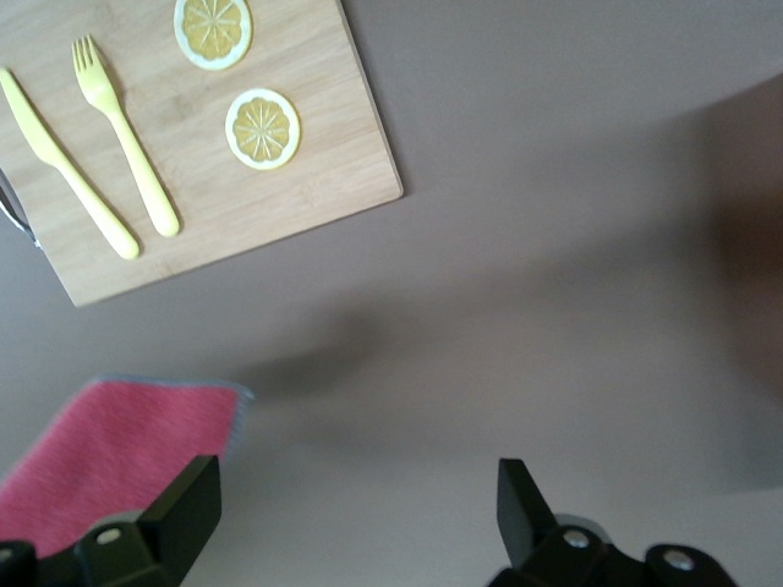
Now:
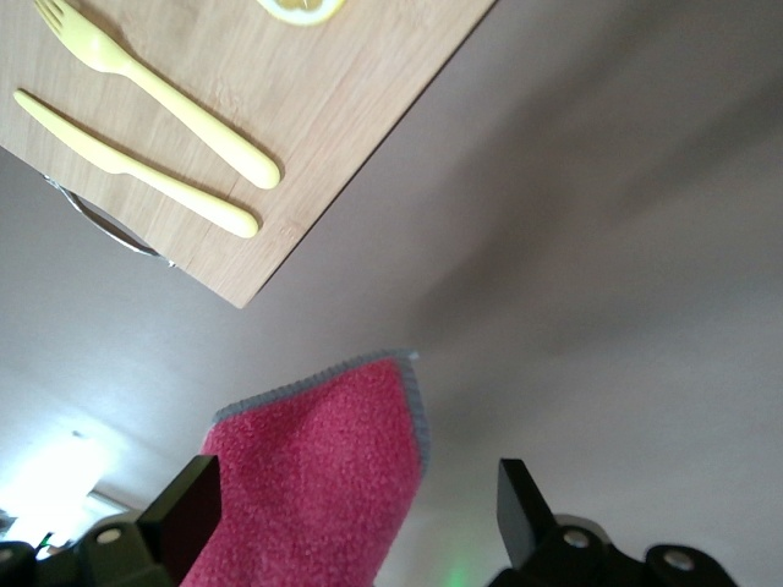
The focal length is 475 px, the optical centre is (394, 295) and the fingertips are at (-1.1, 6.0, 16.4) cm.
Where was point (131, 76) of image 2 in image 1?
[111, 119]
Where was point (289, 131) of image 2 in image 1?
[200, 210]
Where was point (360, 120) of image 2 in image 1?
[250, 230]
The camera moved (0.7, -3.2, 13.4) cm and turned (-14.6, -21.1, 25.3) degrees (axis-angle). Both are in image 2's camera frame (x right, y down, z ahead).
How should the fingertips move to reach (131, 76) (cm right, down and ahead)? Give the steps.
Match in image 1: (111, 119)
Lens distortion: small
With the camera's turn undone = (111, 119) rotated by (14.6, 21.1, -25.3) degrees = (227, 110)
Parallax in x = 227 - 131 = 96 px
Pixels from centre = 227 - 394 = -167 px
Depth = (focal length · move right - pixels from centre · move ahead) / parallax = (475 · 0.7 - (-167) · 13.4) / 96 = (332.5 - (-2237.8)) / 96 = 2570.3 / 96 = 26.8 cm
Right of the camera ≈ -15.0 cm
Down from the camera ≈ -12.5 cm
Offset = (right, down, depth) - fingertips = (-15.0, -12.5, 26.8) - (-1.1, 6.0, 16.4) = (-13.9, -18.5, 10.4) cm
Is that point where the fingertips would close? no
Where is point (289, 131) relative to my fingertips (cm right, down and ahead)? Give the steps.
Match in image 1: (200, 210)
Lens distortion: small
With the camera's turn undone = (200, 210) rotated by (14.6, 21.1, -25.3) degrees = (332, 147)
Parallax in x = 332 - 289 = 43 px
Pixels from centre = 332 - 394 = -62 px
Depth = (focal length · move right - pixels from centre · move ahead) / parallax = (475 · 0.7 - (-62) · 13.4) / 43 = (332.5 - (-830.8)) / 43 = 1163.3 / 43 = 27.1 cm
Right of the camera = (x - centre x) · depth / focal length = (289 - 394) · 27.1 / 475 = -6.0 cm
Down from the camera = (y - centre y) · depth / focal length = (131 - 295) · 27.1 / 475 = -9.4 cm
Offset = (right, down, depth) - fingertips = (-6.0, -9.4, 27.1) - (-1.1, 6.0, 16.4) = (-4.9, -15.4, 10.7) cm
Is that point where the fingertips would close? no
